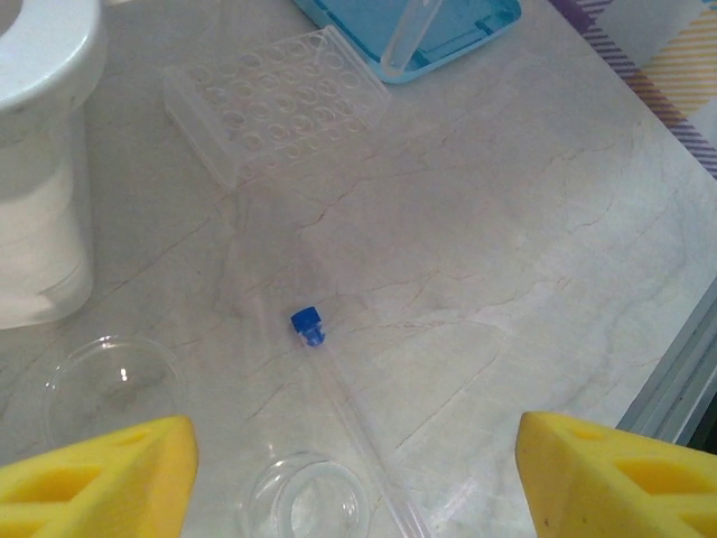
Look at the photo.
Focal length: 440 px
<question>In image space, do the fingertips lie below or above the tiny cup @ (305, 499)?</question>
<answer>The fingertips appear above the tiny cup @ (305, 499) in the camera image.</answer>
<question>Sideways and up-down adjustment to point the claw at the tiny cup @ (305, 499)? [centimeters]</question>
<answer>About 2.4 centimeters left and 12.8 centimeters down.</answer>
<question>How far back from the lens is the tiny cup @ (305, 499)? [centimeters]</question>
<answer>Around 22.0 centimeters.</answer>
